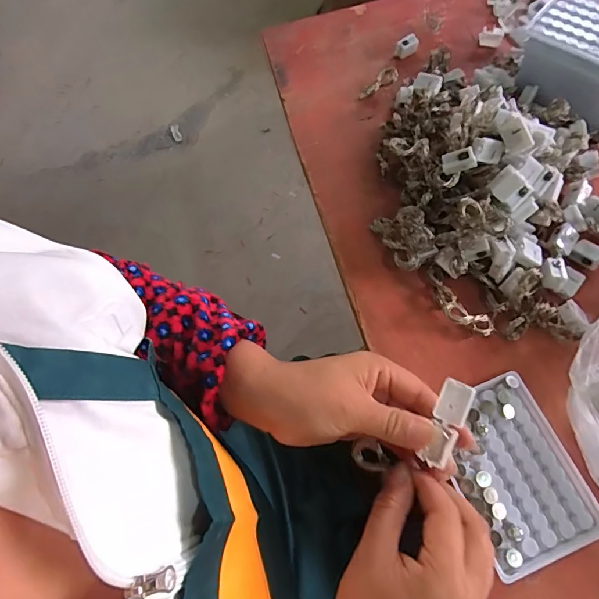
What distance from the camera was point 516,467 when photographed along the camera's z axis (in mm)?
344

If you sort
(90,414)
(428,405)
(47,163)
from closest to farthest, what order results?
(90,414), (428,405), (47,163)

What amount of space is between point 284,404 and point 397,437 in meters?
0.07

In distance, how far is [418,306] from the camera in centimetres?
40.2

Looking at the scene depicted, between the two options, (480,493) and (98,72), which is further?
(98,72)

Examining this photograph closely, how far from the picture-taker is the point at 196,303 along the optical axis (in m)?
0.34

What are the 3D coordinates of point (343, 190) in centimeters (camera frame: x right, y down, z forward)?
(4.8, -12.2, 46.5)

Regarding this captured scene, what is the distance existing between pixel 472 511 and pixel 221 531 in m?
0.16

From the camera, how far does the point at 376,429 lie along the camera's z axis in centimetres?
27.8

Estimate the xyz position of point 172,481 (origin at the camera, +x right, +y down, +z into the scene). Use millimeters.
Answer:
(-74, 104, 248)

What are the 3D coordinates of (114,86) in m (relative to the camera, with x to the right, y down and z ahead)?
(-0.548, -0.634, 1.230)

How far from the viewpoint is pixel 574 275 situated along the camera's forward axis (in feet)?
1.29

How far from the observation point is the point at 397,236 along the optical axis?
0.41m

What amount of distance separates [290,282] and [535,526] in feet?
2.44

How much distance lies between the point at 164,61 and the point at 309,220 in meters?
0.66

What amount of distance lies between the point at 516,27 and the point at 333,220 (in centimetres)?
38.0

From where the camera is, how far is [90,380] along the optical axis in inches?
9.10

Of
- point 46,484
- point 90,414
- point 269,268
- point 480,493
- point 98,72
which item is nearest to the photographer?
point 46,484

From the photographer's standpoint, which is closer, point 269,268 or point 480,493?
point 480,493

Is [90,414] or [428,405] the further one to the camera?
[428,405]

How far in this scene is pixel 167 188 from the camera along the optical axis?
43.95 inches

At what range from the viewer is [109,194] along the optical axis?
111.5cm

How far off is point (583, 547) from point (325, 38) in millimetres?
606
